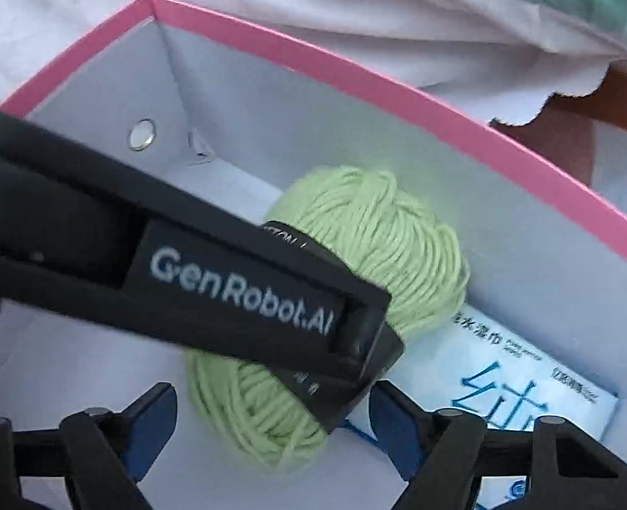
Input: Estimate the distance from the camera to point (433, 350). In mm, please. Number only.
Output: 189
Input: Estimate the true distance between point (370, 206) and point (442, 78). In mm, please. Number only.
Output: 113
Input: How far does point (370, 206) lie from the point of view of this shot in mm? Number only.
Output: 166
Input: How much distance separates the camera from point (170, 506) in mm? Number only.
Output: 173
